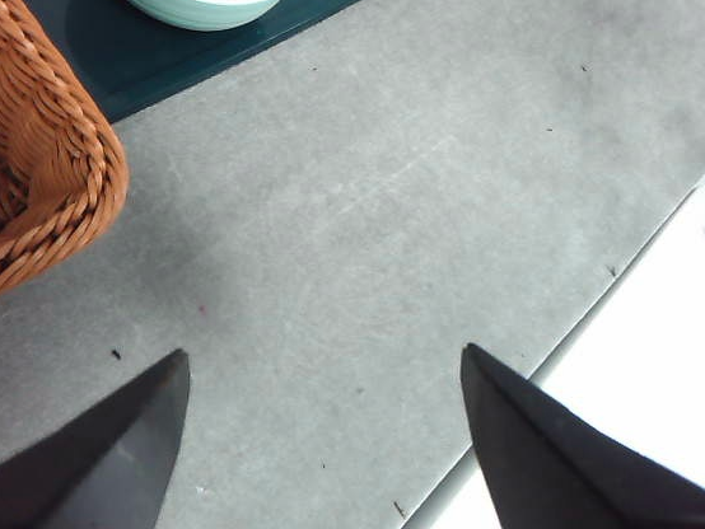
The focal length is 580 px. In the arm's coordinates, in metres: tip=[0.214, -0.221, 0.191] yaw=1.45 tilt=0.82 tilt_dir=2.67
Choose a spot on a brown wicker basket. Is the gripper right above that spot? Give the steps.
Brown wicker basket: pixel (19, 173)
Going straight down, the gripper lands at: (206, 423)
Error right in the image ≈ -0.094 m
Error up in the image ≈ 0.101 m
Image right, in the arm's axes = (cos(yaw), sin(yaw)) = (cos(1.45), sin(1.45)) = (0.121, 0.993)
Image up, in the arm's axes = (-sin(yaw), cos(yaw)) = (-0.993, 0.121)
Move = error right * image right + error up * image up = -0.094 * (0.121, 0.993) + 0.101 * (-0.993, 0.121) = (-0.112, -0.081) m
Goal = tip + move = (0.214, -0.221) + (-0.112, -0.081) = (0.102, -0.302) m
Length of the move = sqrt((-0.112)^2 + (-0.081)^2) = 0.138 m
Lined up (within 0.02 m)? 0.138 >= 0.02, so no
